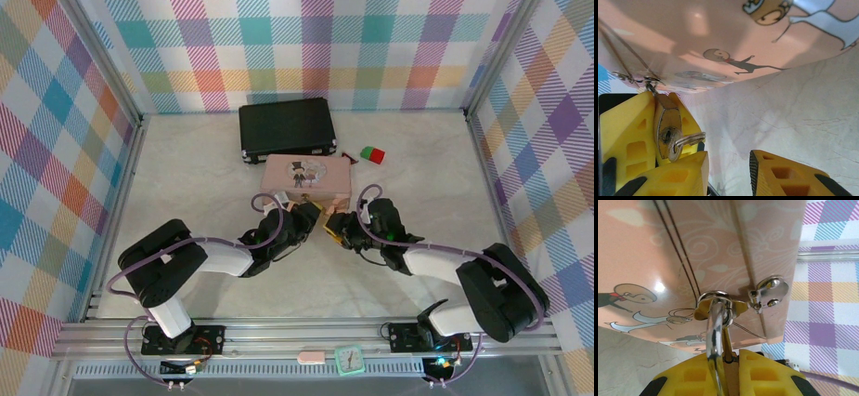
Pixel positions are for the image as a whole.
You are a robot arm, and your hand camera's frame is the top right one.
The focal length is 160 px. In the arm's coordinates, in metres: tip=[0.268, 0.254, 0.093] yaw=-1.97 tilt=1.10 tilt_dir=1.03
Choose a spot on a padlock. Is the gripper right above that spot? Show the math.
Padlock: pixel (665, 116)
Spot straight below the gripper: (819, 125)
Offset right in the picture ~ -0.012 m
Offset up in the picture ~ 0.030 m
Picture right, in the arm's axes = (cos(yaw), sin(yaw)) = (cos(-1.97), sin(-1.97)) = (-0.389, -0.921)
Picture up, in the arm's axes = (-sin(yaw), cos(yaw)) = (0.921, -0.389)
Move = offset right * picture right + offset up * picture up = -0.012 * (-0.389, -0.921) + 0.030 * (0.921, -0.389) = (0.032, -0.001) m
New position = tip + move = (0.268, 0.254) + (0.032, -0.001) = (0.300, 0.253) m
Length of the move = sqrt(0.032**2 + (-0.001)**2) = 0.032 m
Lined up (within 0.02 m)? 0.032 >= 0.02, so no
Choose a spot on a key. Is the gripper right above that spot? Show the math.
Key: pixel (675, 148)
Spot straight below the gripper: (819, 125)
Offset right in the picture ~ -0.012 m
Offset up in the picture ~ 0.009 m, after correcting for the viewing angle (in raw pixels, the point is below the landing spot)
Picture right, in the arm's axes = (cos(yaw), sin(yaw)) = (cos(-1.97), sin(-1.97)) = (-0.389, -0.921)
Picture up, in the arm's axes = (-sin(yaw), cos(yaw)) = (0.921, -0.389)
Move = offset right * picture right + offset up * picture up = -0.012 * (-0.389, -0.921) + 0.009 * (0.921, -0.389) = (0.013, 0.008) m
New position = tip + move = (0.268, 0.254) + (0.013, 0.008) = (0.281, 0.262) m
Length of the move = sqrt(0.013**2 + 0.008**2) = 0.015 m
Lined up (within 0.02 m)? 0.015 < 0.02, so yes
